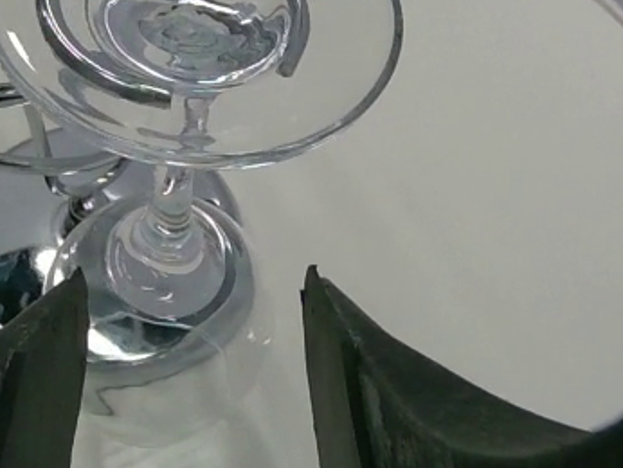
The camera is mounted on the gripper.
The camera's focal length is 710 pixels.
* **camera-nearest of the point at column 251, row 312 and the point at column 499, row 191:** point at column 251, row 312
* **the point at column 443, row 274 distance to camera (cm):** 37.3
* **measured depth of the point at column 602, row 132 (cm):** 44.7
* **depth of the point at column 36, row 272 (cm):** 31.7
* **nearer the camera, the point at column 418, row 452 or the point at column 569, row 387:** point at column 418, row 452
